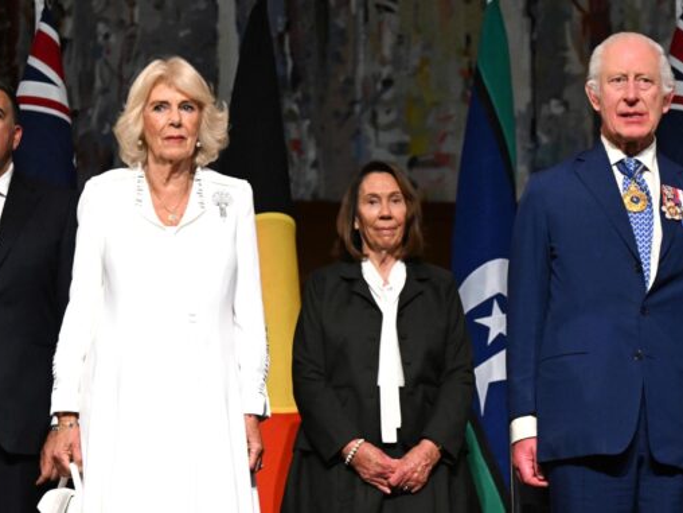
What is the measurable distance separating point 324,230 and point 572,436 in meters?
6.40

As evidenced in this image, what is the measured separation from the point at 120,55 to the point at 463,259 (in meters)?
2.16

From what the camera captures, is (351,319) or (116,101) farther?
(116,101)

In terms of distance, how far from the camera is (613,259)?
7264 mm

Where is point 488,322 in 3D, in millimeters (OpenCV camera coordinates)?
(524, 234, 11550)

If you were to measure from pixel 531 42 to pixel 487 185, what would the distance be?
1.70 m

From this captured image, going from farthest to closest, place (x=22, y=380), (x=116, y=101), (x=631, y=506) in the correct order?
(x=116, y=101) > (x=22, y=380) > (x=631, y=506)

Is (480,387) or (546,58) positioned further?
(546,58)

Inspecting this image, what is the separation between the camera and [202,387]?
7382mm

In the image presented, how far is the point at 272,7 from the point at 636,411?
22.0 feet

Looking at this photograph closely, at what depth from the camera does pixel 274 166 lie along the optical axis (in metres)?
11.9

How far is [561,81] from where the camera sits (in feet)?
44.6

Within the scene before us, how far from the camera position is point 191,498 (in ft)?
23.9

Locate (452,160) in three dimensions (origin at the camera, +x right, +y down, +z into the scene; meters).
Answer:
(0.46, -0.40, 13.48)

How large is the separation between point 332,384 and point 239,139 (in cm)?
287

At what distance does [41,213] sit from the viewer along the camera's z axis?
899cm

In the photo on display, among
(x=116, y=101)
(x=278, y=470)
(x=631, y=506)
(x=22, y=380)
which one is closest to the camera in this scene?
(x=631, y=506)

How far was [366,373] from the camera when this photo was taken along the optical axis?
30.4ft

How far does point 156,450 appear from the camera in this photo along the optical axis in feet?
24.0

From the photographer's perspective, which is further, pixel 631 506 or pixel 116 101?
pixel 116 101

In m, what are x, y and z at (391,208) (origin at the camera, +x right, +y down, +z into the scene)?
(0.15, -0.14, 9.65)

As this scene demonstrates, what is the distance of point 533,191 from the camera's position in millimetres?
7488

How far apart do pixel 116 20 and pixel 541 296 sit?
20.8 feet
